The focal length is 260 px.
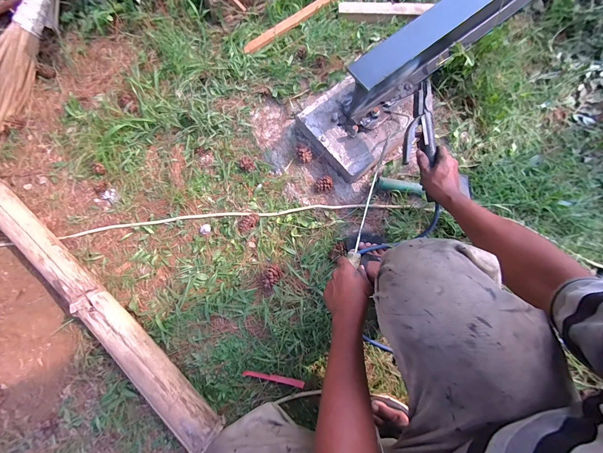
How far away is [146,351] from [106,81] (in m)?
0.854

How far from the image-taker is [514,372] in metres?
0.249

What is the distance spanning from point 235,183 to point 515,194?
0.802 meters

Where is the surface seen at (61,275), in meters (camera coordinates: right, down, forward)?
(-0.612, 0.125, 0.660)

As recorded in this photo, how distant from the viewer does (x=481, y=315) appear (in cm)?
24.1

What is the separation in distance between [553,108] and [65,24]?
1663mm

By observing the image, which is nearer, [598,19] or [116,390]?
[116,390]

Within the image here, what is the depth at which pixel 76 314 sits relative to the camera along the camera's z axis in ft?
2.071

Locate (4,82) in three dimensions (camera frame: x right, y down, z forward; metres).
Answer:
(-0.927, -0.449, 0.806)

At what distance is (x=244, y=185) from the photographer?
77.3 cm

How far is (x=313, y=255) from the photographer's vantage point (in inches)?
28.26

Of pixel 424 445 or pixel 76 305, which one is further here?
pixel 76 305

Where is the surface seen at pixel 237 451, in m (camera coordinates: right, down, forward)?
(-0.111, 0.387, 0.445)

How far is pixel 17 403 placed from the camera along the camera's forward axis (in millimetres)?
670

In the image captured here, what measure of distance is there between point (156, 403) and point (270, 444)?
1.067ft

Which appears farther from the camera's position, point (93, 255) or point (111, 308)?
point (93, 255)

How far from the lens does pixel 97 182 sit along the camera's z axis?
780 mm

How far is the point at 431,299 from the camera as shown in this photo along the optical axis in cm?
24.8

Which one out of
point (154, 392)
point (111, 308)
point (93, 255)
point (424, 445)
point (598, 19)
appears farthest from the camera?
point (598, 19)

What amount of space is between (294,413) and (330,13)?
122.6 cm

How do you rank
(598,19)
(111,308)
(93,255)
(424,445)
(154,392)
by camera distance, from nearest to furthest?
(424,445)
(154,392)
(111,308)
(93,255)
(598,19)

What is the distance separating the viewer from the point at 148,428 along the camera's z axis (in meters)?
0.651

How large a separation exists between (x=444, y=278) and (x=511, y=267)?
27.7 centimetres
